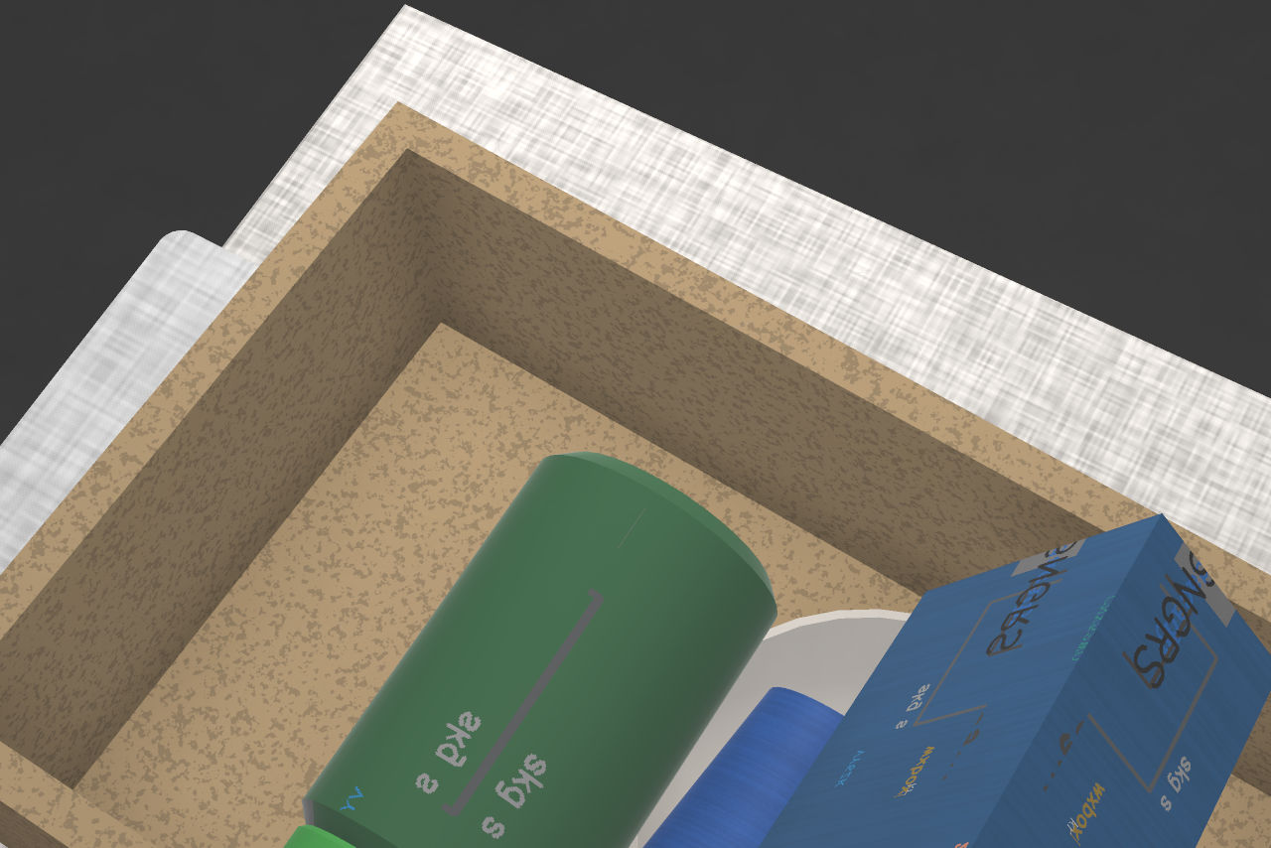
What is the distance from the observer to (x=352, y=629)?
0.79 metres

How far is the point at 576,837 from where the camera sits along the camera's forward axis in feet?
1.99

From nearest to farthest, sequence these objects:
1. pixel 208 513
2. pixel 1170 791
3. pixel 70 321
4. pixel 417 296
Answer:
1. pixel 1170 791
2. pixel 208 513
3. pixel 417 296
4. pixel 70 321

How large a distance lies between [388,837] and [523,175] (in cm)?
24.2

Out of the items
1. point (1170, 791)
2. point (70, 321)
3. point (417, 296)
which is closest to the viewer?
point (1170, 791)

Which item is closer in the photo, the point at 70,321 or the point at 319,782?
the point at 319,782

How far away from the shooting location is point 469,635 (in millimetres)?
620

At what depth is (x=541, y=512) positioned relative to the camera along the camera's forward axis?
25.07 inches

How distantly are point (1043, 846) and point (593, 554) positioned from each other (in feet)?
0.49

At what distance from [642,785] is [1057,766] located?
0.12 metres

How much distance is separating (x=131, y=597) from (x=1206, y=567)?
34.2 cm

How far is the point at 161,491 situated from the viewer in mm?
710

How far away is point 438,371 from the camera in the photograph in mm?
838

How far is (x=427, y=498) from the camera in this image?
81.4 centimetres

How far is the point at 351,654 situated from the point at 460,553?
0.176 ft

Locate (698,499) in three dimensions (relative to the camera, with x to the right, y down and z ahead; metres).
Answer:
(0.023, 0.028, 0.811)

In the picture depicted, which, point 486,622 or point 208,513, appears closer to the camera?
point 486,622

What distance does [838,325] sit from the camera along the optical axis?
0.85 m

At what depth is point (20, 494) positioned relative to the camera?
82.0 cm

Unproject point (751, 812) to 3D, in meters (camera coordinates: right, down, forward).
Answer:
(0.034, 0.114, 0.654)

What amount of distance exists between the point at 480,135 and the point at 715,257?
0.359 ft

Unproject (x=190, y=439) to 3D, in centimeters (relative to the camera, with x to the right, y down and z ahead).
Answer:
(-14.2, 0.5, 71.0)
